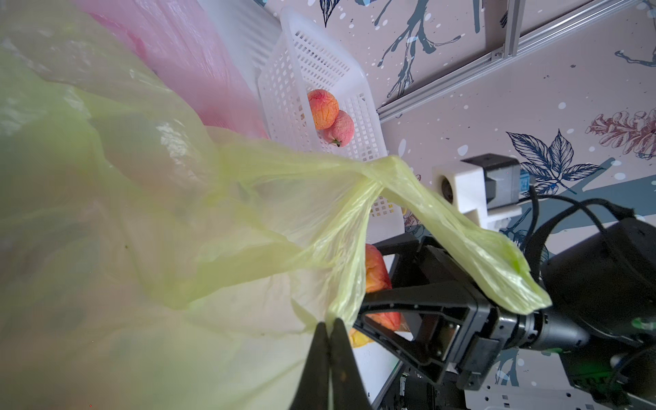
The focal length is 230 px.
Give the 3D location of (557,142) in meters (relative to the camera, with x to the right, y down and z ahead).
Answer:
(0.634, -0.149, 0.631)

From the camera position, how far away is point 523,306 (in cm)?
13.6

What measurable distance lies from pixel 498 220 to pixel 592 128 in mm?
750

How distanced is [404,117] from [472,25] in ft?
1.03

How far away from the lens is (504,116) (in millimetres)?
703

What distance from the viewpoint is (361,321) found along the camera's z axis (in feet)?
0.50

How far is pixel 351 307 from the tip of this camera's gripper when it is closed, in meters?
0.02

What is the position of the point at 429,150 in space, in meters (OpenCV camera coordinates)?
(0.369, -0.168, 0.825)

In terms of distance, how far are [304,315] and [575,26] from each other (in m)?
0.96

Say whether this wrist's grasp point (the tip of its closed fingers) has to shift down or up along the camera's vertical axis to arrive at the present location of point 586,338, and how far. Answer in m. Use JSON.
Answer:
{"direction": "down", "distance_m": 0.044}

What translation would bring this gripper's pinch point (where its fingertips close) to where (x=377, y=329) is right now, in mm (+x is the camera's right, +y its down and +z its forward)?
(34, 29, 57)

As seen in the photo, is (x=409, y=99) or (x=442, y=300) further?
(x=409, y=99)

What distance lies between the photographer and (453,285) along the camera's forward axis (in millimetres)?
151

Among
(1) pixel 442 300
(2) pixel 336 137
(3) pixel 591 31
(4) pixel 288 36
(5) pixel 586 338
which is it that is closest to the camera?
(1) pixel 442 300

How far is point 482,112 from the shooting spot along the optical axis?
0.74 m

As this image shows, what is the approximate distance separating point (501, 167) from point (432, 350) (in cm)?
11.7

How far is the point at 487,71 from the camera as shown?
0.73 m

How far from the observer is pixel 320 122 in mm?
422

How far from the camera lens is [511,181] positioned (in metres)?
0.14

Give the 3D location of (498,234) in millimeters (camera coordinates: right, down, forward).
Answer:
(100, 19, 134)

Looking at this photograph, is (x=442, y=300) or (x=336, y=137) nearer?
(x=442, y=300)

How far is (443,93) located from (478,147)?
0.21 meters

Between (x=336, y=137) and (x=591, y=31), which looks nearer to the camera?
(x=336, y=137)

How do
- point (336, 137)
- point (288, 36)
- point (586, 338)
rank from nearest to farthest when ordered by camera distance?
point (586, 338), point (288, 36), point (336, 137)

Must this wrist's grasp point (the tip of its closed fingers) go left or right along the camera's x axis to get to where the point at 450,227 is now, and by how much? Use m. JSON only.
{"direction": "right", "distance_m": 0.071}

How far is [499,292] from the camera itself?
0.451 feet

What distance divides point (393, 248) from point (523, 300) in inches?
3.53
